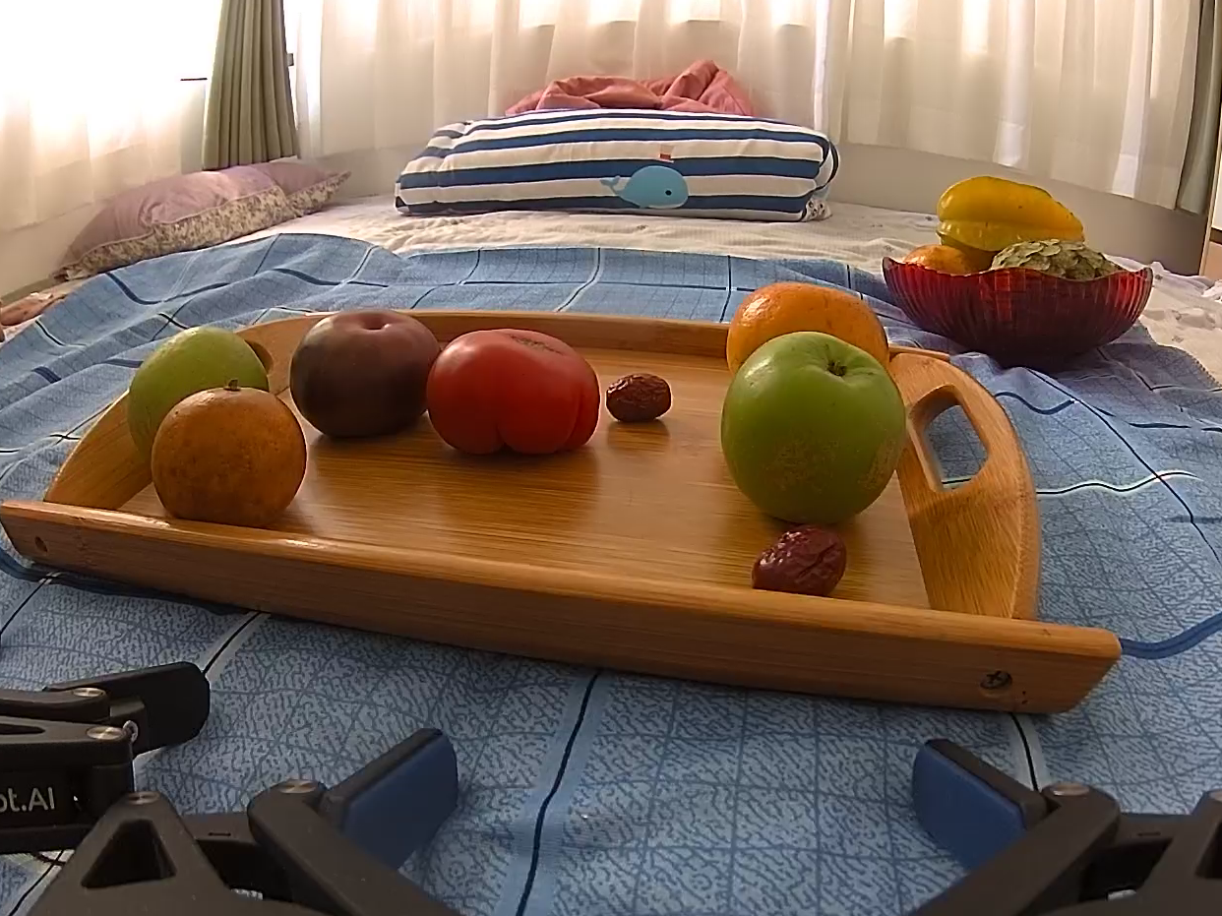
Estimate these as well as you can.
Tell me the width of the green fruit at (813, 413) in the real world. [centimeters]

5.7 centimeters

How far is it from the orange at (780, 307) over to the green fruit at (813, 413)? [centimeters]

9.0 centimeters

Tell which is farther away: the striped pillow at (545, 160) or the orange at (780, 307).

the striped pillow

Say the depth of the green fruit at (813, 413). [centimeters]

20.7 centimeters

